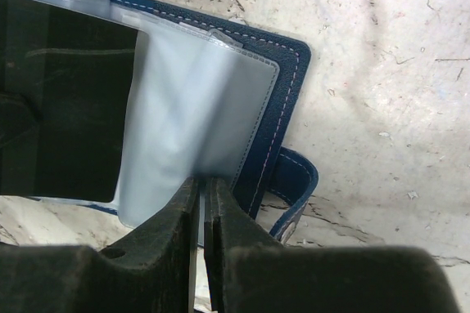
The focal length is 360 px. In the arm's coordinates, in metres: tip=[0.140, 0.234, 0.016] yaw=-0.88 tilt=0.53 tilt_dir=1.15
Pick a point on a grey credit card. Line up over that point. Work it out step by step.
Grey credit card: pixel (61, 51)
Going straight down, the gripper lands at: (209, 178)
Gap right in the image ≈ -0.051 m
Gap up in the image ≈ 0.055 m
Image right, in the arm's axes = (cos(yaw), sin(yaw)) = (cos(-0.88), sin(-0.88)) = (0.637, -0.771)
Image up, in the arm's axes = (-sin(yaw), cos(yaw)) = (0.771, 0.637)
Move = gap right × image right + gap up × image up = -0.051 × (0.637, -0.771) + 0.055 × (0.771, 0.637) = (0.010, 0.074) m
Goal = tip + move = (0.140, 0.234) + (0.010, 0.074) = (0.150, 0.308) m
Length of the move = √(0.010² + 0.074²) = 0.075 m
Lined up to begin with (within 0.02 m)? 0.075 ≥ 0.02, so no
